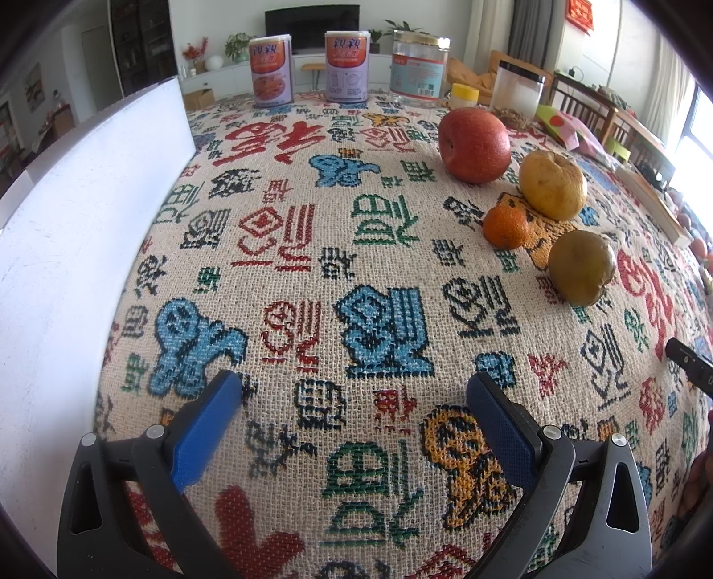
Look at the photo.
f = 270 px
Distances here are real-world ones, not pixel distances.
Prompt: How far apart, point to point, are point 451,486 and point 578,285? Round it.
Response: The distance is about 13 centimetres.

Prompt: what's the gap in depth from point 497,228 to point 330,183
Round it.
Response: Around 5 centimetres, I think.

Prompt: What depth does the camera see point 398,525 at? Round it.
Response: That's 8 centimetres.

